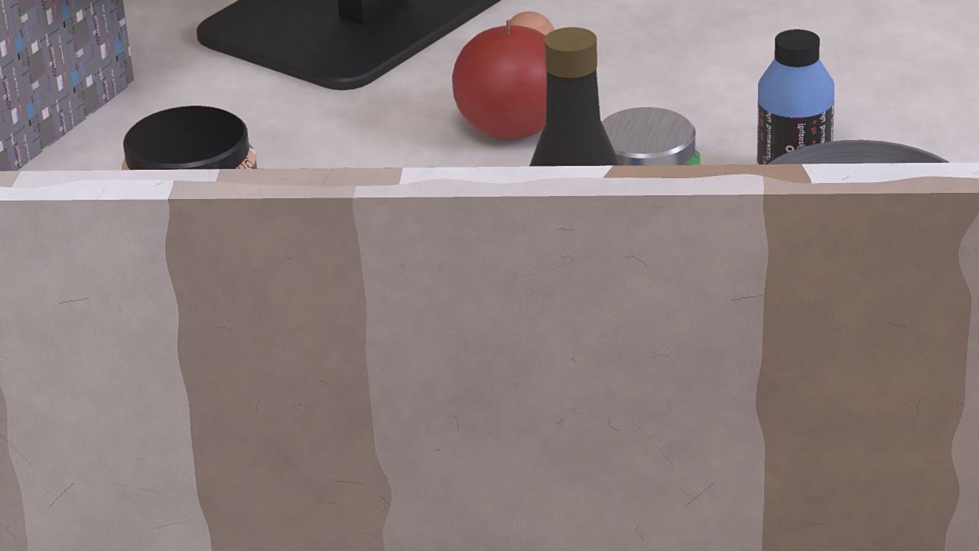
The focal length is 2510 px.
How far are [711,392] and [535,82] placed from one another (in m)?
0.887

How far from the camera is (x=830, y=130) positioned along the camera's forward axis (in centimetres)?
169.6

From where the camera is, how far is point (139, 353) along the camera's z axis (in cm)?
89.5

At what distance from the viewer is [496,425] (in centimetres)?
90.2

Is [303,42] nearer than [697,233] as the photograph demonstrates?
No

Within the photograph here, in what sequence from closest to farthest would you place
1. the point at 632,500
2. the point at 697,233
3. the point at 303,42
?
the point at 697,233 < the point at 632,500 < the point at 303,42

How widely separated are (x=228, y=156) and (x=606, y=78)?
1.430 feet

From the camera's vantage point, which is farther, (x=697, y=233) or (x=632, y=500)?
(x=632, y=500)

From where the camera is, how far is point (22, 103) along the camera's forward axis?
5.856ft

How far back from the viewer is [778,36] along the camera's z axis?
1.678 meters

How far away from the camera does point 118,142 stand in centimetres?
182.6

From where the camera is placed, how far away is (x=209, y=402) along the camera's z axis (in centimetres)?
90.5

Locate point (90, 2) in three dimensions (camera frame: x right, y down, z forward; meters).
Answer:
(-0.291, -0.199, 1.830)

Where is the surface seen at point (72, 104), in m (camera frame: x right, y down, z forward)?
(-0.306, -0.125, 1.839)

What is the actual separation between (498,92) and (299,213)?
0.906 m

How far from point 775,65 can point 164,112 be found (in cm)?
41.2

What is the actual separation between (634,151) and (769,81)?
0.499 ft

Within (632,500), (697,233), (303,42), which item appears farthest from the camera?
(303,42)

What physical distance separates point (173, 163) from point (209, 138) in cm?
3.4

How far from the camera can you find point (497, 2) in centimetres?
198.9

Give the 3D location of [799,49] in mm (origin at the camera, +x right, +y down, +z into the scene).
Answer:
(206, -150, 1661)

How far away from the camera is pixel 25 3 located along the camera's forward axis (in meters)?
1.762
